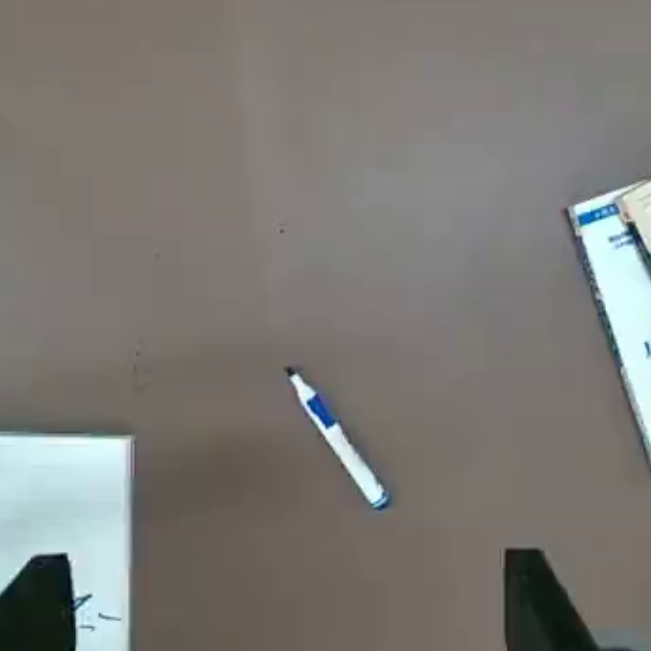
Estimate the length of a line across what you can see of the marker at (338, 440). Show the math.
True size ≈ 13.8 cm
Endpoints: (288, 368), (385, 508)
Size in pixels = sqrt((385 - 288)^2 + (508 - 368)^2) = 170 px
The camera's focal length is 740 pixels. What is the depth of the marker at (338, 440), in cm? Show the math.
Depth = focal length * true size / size in pixels = 740 * 13.8 / 170 = 60.1 cm
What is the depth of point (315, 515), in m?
0.604
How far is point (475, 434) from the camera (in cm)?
60.1
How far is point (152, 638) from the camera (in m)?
0.609
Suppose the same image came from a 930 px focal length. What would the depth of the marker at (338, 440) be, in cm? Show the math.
Depth = focal length * true size / size in pixels = 930 * 13.8 / 170 = 75.5 cm
